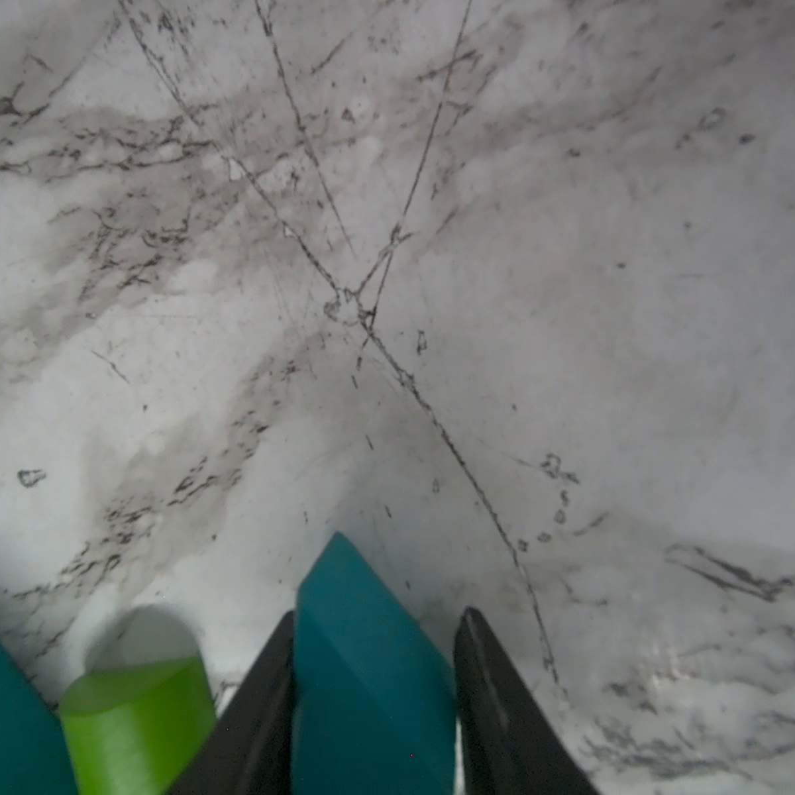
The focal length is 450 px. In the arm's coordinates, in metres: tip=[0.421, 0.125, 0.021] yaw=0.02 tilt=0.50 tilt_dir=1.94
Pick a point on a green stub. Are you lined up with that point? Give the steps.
Green stub: at (136, 716)
Where the gripper would land: (387, 641)
Offset right in the image ≈ -0.057 m
Offset up in the image ≈ -0.019 m
Image right, in the arm's axes = (cos(yaw), sin(yaw)) = (cos(0.02), sin(0.02)) = (1.000, 0.020)
Image up, in the arm's axes = (-sin(yaw), cos(yaw)) = (-0.020, 1.000)
Move = offset right × image right + offset up × image up = -0.057 × (1.000, 0.020) + (-0.019) × (-0.020, 1.000) = (-0.057, -0.020) m
Goal = tip + move = (0.421, 0.125) + (-0.057, -0.020) = (0.364, 0.105) m
Length of the move = √((-0.057)² + (-0.020)²) = 0.060 m
Lined up (within 0.02 m)? 0.060 ≥ 0.02, so no
